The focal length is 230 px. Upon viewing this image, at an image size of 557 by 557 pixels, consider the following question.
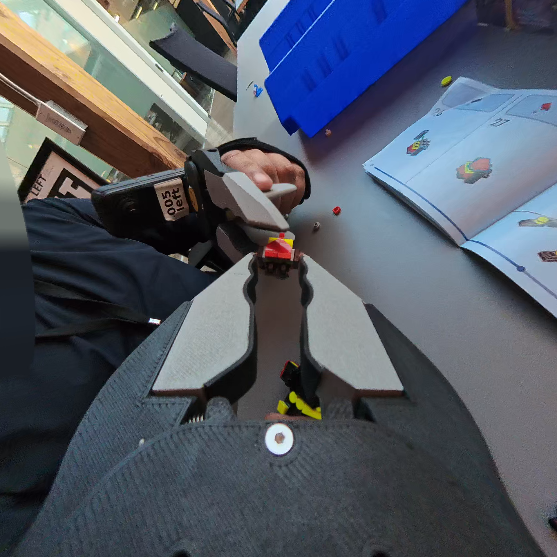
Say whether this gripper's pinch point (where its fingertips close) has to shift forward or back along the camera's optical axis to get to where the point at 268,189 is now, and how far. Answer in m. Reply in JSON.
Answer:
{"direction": "forward", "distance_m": 0.020}

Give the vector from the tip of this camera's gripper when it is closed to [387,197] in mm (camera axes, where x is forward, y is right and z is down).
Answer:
(72, 105, -64)

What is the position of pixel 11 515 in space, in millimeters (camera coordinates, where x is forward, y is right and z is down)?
(235, -269, 238)

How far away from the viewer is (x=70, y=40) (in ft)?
10.232

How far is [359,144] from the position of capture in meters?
0.282

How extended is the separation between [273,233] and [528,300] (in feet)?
0.543

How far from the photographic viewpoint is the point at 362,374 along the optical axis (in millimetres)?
68

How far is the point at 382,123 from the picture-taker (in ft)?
0.889

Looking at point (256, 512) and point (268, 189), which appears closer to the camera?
point (256, 512)

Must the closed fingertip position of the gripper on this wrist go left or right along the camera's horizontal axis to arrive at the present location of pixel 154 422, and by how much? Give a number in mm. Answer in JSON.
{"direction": "left", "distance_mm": 29}

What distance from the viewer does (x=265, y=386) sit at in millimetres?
229

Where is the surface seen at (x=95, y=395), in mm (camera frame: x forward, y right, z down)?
(280, -220, 141)

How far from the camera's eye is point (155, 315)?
34.5cm

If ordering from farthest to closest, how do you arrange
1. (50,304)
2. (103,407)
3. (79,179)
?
(79,179) > (50,304) > (103,407)

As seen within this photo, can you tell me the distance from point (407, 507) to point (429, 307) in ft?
0.491

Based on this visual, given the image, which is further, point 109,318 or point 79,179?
point 79,179

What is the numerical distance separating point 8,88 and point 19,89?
0.059 m

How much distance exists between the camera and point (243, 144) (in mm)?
229

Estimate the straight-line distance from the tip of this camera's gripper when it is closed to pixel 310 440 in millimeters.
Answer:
114

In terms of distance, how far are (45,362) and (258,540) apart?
0.360 m

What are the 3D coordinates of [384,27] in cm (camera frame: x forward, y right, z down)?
(26.4, 12.0, -28.3)

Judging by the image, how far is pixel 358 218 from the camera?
0.238 m

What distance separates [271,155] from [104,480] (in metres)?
0.235

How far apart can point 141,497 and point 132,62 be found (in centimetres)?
545.2

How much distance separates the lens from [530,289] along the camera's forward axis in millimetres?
125

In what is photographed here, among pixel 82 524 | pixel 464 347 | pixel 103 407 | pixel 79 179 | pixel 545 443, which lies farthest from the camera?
pixel 79 179

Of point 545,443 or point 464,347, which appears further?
point 464,347
